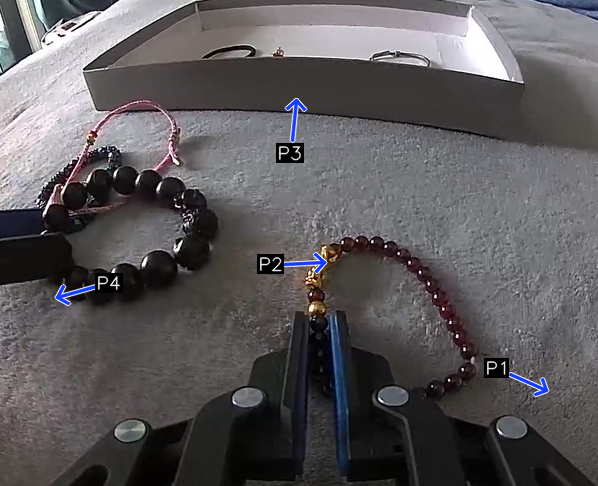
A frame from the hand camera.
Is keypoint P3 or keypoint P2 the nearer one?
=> keypoint P2
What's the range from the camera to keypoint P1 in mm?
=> 96
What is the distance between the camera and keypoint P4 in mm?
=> 136
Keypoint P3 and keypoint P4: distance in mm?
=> 163
